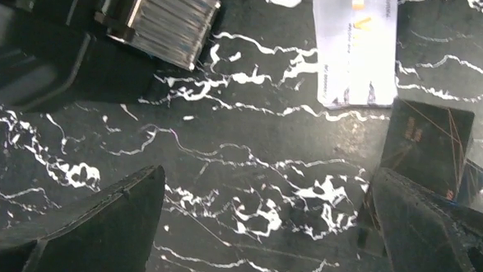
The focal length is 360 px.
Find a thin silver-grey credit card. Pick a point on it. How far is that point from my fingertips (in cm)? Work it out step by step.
Where the fingertips would meet: at (266, 176), depth ≈ 14.9 cm
Thin silver-grey credit card: at (355, 10), depth ≈ 26.2 cm
Ahead = object depth - fingertip depth = 26.2 - 14.9 = 11.3 cm
Right of the fingertips ≈ 6.3 cm
Down from the fingertips ≈ -10.9 cm
Total distance = √(ahead² + right² + down²) = √(11.3² + 6.3² + (-10.9)²) = 16.9 cm
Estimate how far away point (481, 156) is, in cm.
24.8
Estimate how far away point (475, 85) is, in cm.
25.1
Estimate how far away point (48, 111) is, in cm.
25.0
